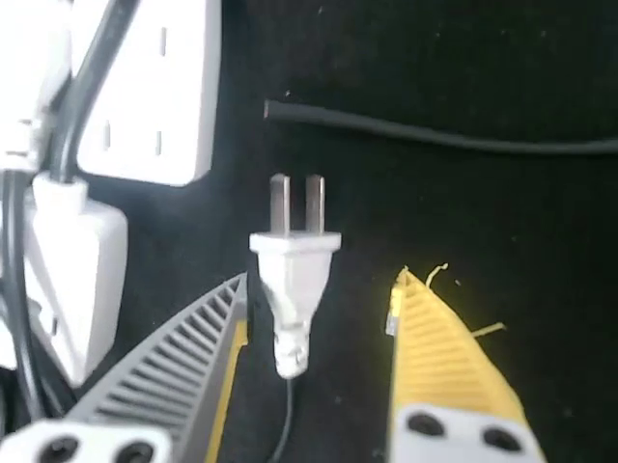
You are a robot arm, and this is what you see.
the spot at pixel 609,437 camera distance (mm): 141
the white plug at 292,275 camera distance (mm): 110
the spot at pixel 314,204 camera distance (mm): 124
the spot at pixel 574,250 camera distance (mm): 128
